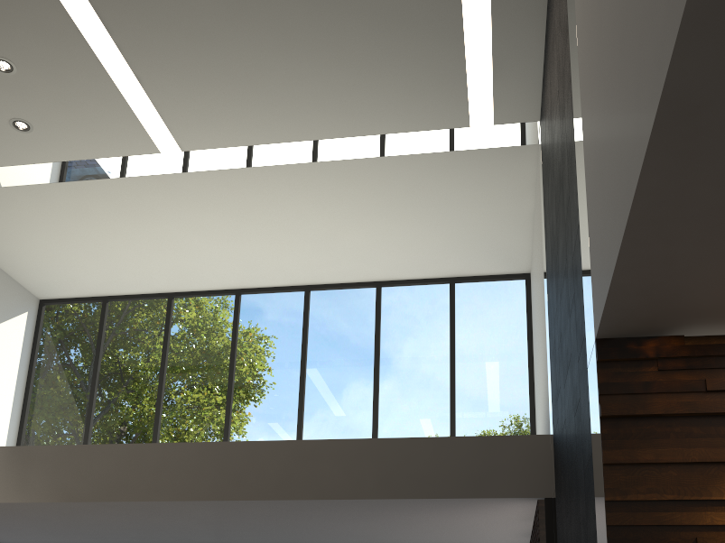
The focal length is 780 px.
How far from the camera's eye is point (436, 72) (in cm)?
644

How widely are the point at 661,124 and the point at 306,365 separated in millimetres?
7353

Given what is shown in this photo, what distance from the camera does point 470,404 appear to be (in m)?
8.50

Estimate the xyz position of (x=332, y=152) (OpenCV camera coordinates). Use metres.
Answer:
(-0.26, -1.03, 7.34)

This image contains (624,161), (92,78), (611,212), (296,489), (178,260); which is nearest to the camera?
(624,161)

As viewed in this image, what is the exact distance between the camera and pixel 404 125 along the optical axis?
699 centimetres

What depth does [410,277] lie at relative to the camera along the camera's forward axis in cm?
929

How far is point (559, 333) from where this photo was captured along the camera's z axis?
493 centimetres

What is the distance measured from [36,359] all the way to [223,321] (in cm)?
244

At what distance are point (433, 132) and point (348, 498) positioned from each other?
3.21 meters

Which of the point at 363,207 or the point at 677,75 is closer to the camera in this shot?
the point at 677,75

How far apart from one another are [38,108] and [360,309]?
3.96 m

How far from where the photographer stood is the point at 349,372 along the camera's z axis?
29.3 feet

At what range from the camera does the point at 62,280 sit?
9.66 metres

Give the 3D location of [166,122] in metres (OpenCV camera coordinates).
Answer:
(-1.66, -1.23, 7.06)

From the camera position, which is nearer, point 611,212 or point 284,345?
point 611,212

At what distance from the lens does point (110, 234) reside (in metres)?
8.70

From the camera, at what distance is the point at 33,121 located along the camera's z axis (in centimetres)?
712

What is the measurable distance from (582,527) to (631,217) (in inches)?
72.1

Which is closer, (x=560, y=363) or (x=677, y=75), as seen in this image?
(x=677, y=75)

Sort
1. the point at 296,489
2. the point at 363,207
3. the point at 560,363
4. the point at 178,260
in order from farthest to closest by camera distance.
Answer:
1. the point at 178,260
2. the point at 363,207
3. the point at 296,489
4. the point at 560,363

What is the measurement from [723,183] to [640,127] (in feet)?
0.92

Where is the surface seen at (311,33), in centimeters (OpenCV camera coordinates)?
(-36, -168, 616)
